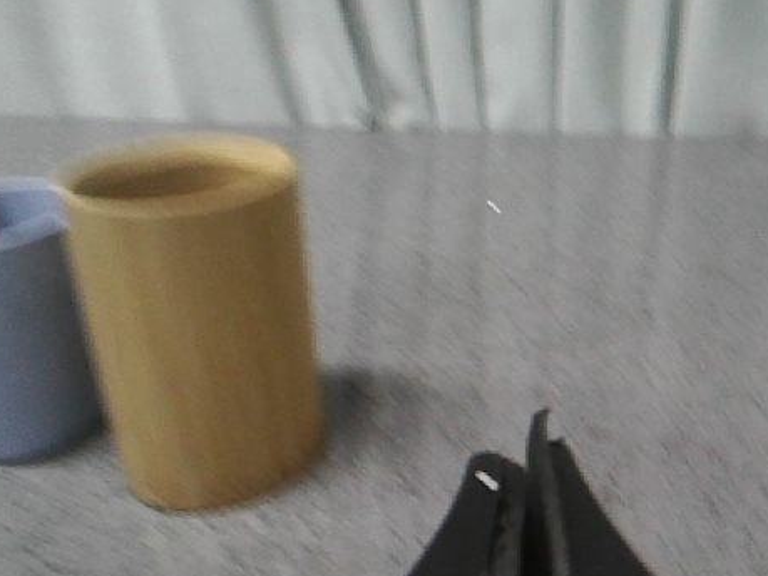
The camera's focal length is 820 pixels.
Figure out the length of the holder. Use cm. Just the number. 14.7
What's the depth of the holder in this frame (cm)? Just the number. 28.2
From this vantage point, how far off is the cup (cm)? Just the number. 32.0
